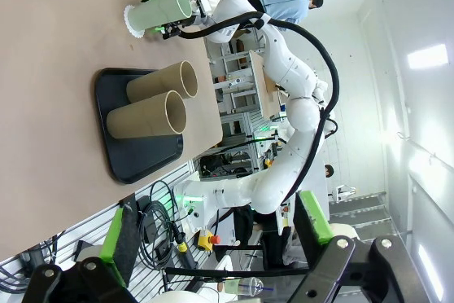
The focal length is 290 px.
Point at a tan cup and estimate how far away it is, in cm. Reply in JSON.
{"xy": [158, 115], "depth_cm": 54.9}
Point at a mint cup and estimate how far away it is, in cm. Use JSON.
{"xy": [171, 6], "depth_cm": 69.3}
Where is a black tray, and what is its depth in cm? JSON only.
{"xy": [134, 157], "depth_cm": 68.1}
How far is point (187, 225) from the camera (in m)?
1.103
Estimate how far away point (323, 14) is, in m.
4.294
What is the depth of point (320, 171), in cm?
250.6
